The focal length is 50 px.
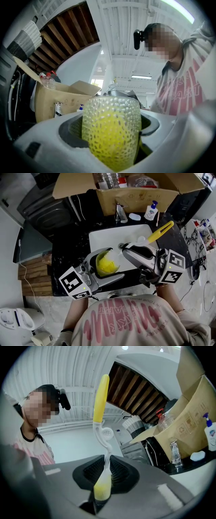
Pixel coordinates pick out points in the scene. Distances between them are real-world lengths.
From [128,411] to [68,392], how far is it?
2.131 m

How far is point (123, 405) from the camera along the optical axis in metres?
1.755

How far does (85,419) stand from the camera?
215.3 centimetres

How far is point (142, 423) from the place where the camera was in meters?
0.916

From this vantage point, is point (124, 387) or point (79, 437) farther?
point (79, 437)

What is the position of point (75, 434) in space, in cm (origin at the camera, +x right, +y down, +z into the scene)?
(-144.1, 16.2, 203.2)

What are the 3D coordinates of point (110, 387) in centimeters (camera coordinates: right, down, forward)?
(7.8, -132.9, 131.9)

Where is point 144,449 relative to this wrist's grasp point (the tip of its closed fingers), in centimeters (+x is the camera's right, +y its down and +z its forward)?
(48.0, 19.1, 44.9)

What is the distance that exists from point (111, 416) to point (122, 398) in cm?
102.6

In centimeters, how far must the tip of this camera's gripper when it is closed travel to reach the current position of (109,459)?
1.5

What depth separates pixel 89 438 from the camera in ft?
7.218

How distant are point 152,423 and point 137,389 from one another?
114.0 centimetres

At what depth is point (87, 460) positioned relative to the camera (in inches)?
2.97

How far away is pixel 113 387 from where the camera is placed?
1332mm

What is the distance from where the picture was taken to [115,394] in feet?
4.864

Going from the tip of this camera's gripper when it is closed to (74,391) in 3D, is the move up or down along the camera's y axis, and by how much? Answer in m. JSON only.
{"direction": "up", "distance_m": 1.163}

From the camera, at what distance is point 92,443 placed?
2.146 metres

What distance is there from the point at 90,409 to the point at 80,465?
211.0 centimetres

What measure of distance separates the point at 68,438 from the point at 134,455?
7.832ft

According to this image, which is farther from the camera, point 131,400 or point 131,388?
point 131,400

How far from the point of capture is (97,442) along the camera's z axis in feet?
7.363

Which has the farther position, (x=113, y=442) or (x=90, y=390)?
(x=113, y=442)

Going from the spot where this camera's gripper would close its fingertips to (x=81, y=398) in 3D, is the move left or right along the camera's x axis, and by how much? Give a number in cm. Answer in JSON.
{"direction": "left", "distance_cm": 84.7}

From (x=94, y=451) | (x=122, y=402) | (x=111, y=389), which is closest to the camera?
(x=111, y=389)

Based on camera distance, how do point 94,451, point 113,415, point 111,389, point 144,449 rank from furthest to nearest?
point 113,415 → point 94,451 → point 111,389 → point 144,449

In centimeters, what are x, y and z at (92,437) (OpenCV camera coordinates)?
(-70.3, 32.2, 226.4)

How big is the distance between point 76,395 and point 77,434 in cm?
156.2
